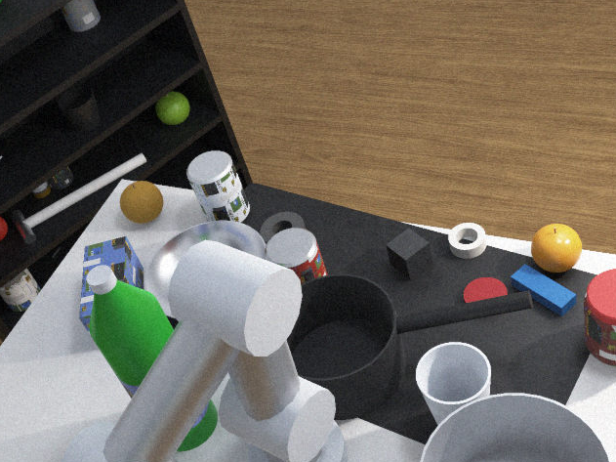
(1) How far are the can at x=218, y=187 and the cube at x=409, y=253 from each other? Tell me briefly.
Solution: Estimated: 0.32 m.
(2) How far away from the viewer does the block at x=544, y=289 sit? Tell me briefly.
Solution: Close to 1.26 m.
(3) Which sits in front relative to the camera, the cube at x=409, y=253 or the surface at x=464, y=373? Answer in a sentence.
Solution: The surface at x=464, y=373 is closer.
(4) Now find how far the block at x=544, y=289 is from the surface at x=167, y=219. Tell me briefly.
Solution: Close to 0.63 m.
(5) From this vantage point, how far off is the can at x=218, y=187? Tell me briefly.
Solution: Maybe 1.44 m.
